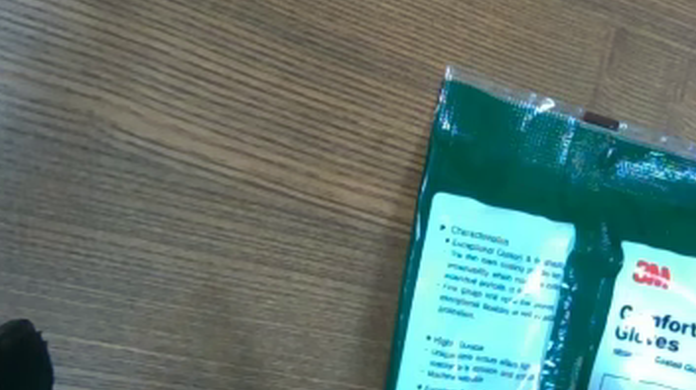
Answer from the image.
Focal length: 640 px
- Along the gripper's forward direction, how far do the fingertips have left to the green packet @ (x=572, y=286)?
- 102 mm along the approach axis.
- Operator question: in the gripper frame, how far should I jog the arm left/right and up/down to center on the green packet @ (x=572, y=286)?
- To line the gripper up with the green packet @ (x=572, y=286) in its own frame, it should move 65 mm to the right and 72 mm down.
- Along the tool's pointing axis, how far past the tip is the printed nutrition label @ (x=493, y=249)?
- 102 mm in the pointing direction.
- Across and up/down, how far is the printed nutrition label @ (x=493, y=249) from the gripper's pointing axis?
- Shift 37 mm to the right and 56 mm down.
